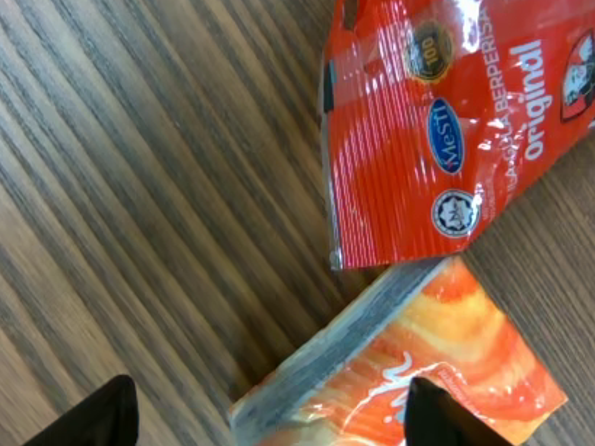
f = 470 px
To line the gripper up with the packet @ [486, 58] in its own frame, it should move 0.043 metres right and 0.063 metres up.
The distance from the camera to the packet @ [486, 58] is 0.093 metres.
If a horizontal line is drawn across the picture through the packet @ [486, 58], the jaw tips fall below it.
